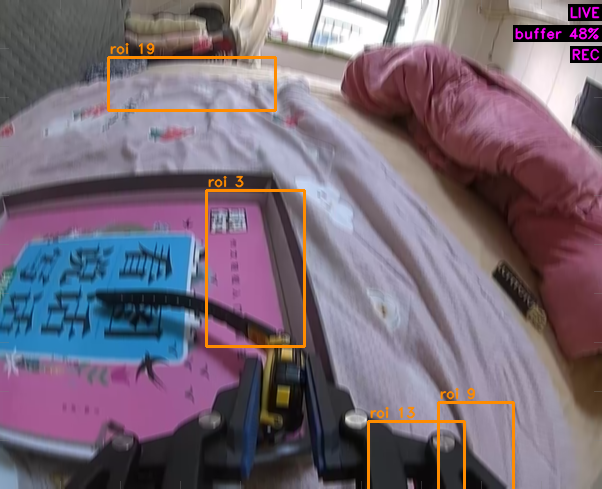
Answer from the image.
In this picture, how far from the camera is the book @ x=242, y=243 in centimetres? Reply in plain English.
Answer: The depth is 22.2 cm.
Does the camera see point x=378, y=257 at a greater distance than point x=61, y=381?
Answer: yes
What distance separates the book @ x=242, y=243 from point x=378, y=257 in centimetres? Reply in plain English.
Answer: I'd say 13.0 cm.
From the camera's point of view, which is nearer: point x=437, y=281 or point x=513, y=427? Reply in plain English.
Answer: Closer: point x=513, y=427
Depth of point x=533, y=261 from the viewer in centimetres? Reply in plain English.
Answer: Estimated at 36.8 cm.
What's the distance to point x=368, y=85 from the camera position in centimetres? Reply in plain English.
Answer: It's 78.3 cm away.
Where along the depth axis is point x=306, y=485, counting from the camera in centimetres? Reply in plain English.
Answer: Estimated at 10.4 cm.
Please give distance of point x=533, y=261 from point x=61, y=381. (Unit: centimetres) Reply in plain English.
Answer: About 59.0 cm, straight-line.
